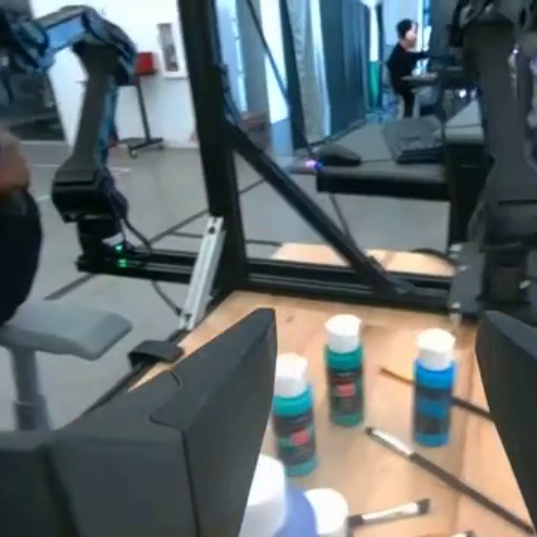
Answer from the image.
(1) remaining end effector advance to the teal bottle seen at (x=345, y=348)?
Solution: Roughly 25.7 cm.
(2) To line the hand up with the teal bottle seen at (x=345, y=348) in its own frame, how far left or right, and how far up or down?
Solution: Left 0.6 cm, then down 14.5 cm.
